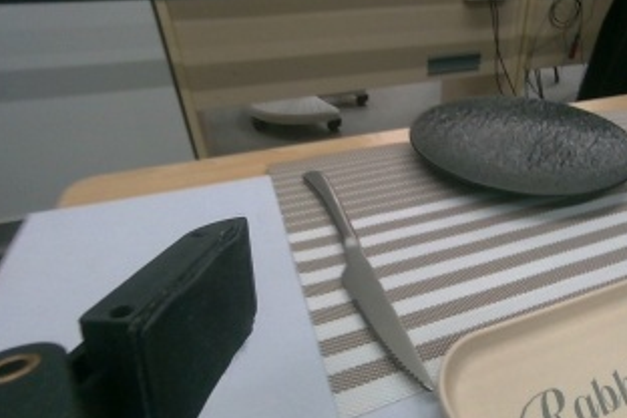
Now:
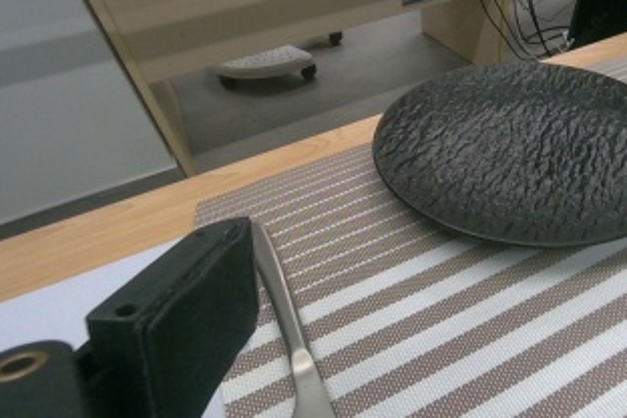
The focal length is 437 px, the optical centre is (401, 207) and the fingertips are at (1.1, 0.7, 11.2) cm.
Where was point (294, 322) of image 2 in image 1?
[347, 226]
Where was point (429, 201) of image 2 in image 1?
[452, 164]
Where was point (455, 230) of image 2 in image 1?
[470, 182]
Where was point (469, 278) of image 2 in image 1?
[476, 215]
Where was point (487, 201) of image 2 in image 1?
[494, 168]
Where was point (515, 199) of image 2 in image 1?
[514, 170]
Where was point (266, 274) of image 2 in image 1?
[326, 201]
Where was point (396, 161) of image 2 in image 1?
[428, 142]
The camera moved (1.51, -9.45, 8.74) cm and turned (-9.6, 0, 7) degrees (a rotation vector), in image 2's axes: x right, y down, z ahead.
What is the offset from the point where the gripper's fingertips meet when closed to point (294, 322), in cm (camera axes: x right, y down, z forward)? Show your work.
Match in image 1: (347, 226)
Lens distortion: small
Without the rotation = (347, 226) rotated by (9.6, 0, -7) degrees = (345, 159)
Shift in y = 159 − 322 = -163 px
Pixels from centre = 159 − 207 = -48 px
Depth = (focal length × move down − pixels from centre × move ahead) ÷ shift = (437 × (-9.45) − (-48) × 8.74) ÷ (-163) = (-4129.65 − (-419.52)) ÷ (-163) = -3710.13 ÷ (-163) = 22.8 cm
Right of the camera = (x − centre x) × depth ÷ focal length = (294 − 401) × 22.8 ÷ 437 = -5.6 cm
Down from the camera = (y − centre y) × depth ÷ focal length = (322 − 207) × 22.8 ÷ 437 = 6.0 cm
Offset = (right, down, depth) − fingertips = (-5.6, 6.0, 22.8) − (1.1, 0.7, 11.2) = (-6.7, 5.3, 11.6) cm
Between the fingers? no
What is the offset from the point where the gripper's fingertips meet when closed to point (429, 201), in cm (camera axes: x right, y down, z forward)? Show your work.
Match in image 1: (452, 164)
Lens distortion: small
Without the rotation = (452, 164) rotated by (9.6, 0, -7) degrees = (443, 82)
Shift in y = 82 − 201 = -119 px
Pixels from centre = 82 − 207 = -125 px
Depth = (focal length × move down − pixels from centre × move ahead) ÷ shift = (437 × (-9.45) − (-125) × 8.74) ÷ (-119) = (-4129.65 − (-1092.5)) ÷ (-119) = -3037.15 ÷ (-119) = 25.5 cm
Right of the camera = (x − centre x) × depth ÷ focal length = (429 − 401) × 25.5 ÷ 437 = 1.6 cm
Down from the camera = (y − centre y) × depth ÷ focal length = (201 − 207) × 25.5 ÷ 437 = -0.4 cm
Offset = (right, down, depth) − fingertips = (1.6, -0.4, 25.5) − (1.1, 0.7, 11.2) = (0.5, -1.1, 14.3) cm
Between the fingers? no
